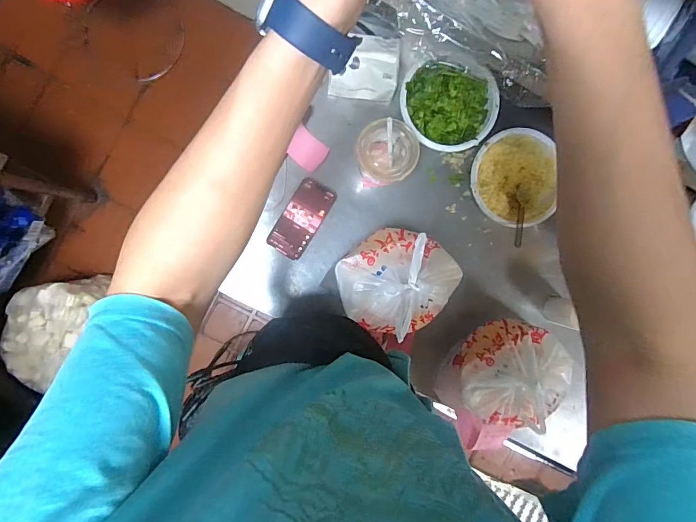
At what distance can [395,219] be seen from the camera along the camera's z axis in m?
0.742

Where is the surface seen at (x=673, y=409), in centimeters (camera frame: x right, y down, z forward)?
(20.9, 9.5, 24.5)

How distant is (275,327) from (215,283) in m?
0.293

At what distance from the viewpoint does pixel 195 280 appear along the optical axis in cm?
29.2

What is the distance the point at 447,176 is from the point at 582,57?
0.522m

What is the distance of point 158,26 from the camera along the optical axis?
4.601 feet

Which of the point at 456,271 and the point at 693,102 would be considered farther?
the point at 456,271

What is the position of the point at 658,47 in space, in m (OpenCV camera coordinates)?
(0.369, -0.254, 0.455)

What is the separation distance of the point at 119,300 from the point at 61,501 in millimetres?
119

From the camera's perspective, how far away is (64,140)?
1.518 meters

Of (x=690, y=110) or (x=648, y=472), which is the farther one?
(x=690, y=110)

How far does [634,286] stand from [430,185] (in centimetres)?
50.3

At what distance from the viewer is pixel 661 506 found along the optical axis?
22.2 centimetres

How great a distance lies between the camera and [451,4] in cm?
46.0

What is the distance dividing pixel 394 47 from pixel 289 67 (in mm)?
501

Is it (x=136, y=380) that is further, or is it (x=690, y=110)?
(x=690, y=110)

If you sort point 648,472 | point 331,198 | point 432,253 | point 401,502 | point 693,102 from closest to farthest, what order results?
point 648,472 < point 401,502 < point 693,102 < point 432,253 < point 331,198

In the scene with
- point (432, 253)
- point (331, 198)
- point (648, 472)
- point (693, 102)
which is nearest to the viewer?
point (648, 472)

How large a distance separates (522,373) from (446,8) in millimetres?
529

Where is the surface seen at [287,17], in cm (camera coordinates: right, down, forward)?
(-3.6, -14.4, 22.6)

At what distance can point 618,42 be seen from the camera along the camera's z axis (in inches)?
7.91

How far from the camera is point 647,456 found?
23.6cm

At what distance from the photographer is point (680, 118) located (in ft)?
1.369
